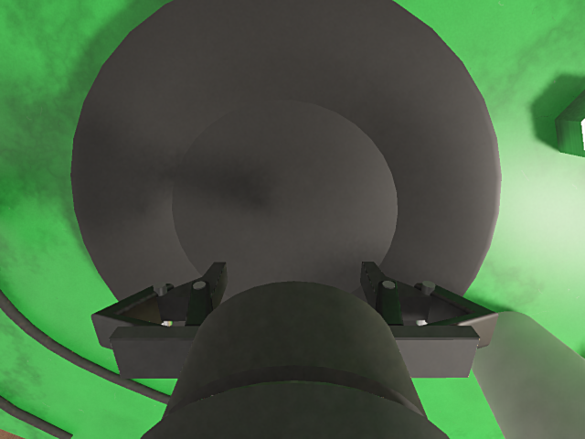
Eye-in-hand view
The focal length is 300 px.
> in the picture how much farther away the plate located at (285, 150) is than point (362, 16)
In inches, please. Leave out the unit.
1.3
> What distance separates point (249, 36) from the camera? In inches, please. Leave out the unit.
5.4
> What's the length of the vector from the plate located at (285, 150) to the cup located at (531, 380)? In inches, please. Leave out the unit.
6.9
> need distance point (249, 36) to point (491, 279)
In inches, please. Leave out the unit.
7.9
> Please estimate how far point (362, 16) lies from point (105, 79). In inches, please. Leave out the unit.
4.8
